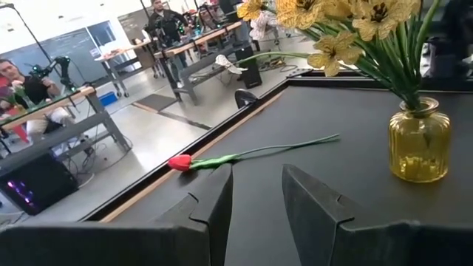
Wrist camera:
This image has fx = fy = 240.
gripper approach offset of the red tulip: 34.0 centimeters.
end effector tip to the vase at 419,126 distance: 24.4 centimeters.
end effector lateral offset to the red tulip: Left 12.9 centimeters.
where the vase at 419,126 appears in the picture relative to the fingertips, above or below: Above.
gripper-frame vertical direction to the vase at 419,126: Down.
